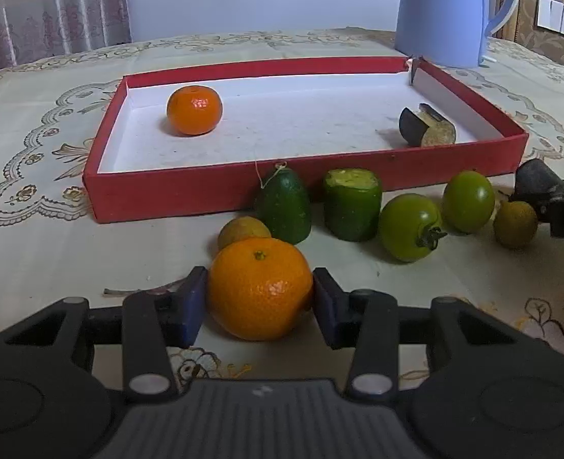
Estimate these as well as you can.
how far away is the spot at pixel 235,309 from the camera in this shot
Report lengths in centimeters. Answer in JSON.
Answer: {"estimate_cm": 13.3}
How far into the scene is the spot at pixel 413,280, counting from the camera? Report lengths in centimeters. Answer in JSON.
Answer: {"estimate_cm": 18.5}
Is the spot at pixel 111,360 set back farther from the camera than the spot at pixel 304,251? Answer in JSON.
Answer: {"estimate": false}
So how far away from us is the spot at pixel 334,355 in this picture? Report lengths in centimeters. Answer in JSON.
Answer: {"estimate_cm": 15.0}
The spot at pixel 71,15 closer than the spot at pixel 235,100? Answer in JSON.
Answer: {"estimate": false}
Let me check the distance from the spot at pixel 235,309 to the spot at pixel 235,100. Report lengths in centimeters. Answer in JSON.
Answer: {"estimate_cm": 26.6}
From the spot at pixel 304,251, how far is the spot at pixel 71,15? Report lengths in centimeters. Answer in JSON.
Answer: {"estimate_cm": 121.7}
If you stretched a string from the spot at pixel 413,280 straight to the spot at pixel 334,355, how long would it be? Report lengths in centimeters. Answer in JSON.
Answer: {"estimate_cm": 6.2}
